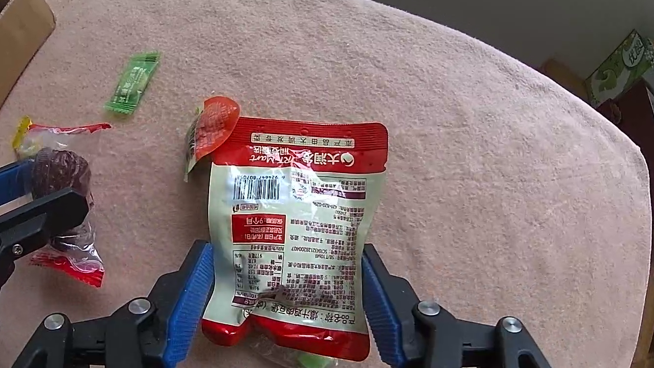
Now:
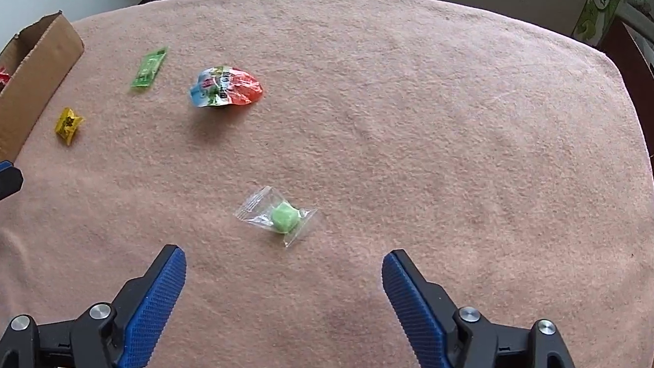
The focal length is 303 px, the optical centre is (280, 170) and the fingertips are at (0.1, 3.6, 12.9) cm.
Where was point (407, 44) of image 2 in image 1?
[476, 122]
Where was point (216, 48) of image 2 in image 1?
[229, 70]
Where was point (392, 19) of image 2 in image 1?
[461, 76]
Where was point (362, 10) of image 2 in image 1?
[427, 52]
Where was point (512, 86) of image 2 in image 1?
[565, 195]
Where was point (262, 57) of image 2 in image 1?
[296, 102]
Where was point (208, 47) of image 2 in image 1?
[217, 66]
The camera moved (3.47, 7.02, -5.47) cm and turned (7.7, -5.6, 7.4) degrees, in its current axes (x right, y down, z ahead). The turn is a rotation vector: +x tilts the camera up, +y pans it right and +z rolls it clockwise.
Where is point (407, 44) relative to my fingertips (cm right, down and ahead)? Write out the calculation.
In image 1: (476, 122)
Lens distortion: too large to triangulate
Depth ~ 20.2 cm
Right of the camera ~ 9.7 cm
Down from the camera ~ -9.5 cm
From the fingertips = (right, down, depth) - fingertips = (9.7, -9.5, 20.2) - (0.1, 3.6, 12.9) = (9.6, -13.1, 7.3) cm
Would closing now pinch that exact spot? no
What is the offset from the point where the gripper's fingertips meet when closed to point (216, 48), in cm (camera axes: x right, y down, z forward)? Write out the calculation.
In image 1: (229, 70)
Lens distortion: too large to triangulate
Depth ~ 23.8 cm
Right of the camera ~ -5.4 cm
Down from the camera ~ -10.3 cm
From the fingertips = (right, down, depth) - fingertips = (-5.4, -10.3, 23.8) - (0.1, 3.6, 12.9) = (-5.5, -13.9, 10.9) cm
Would closing now pinch that exact spot? no
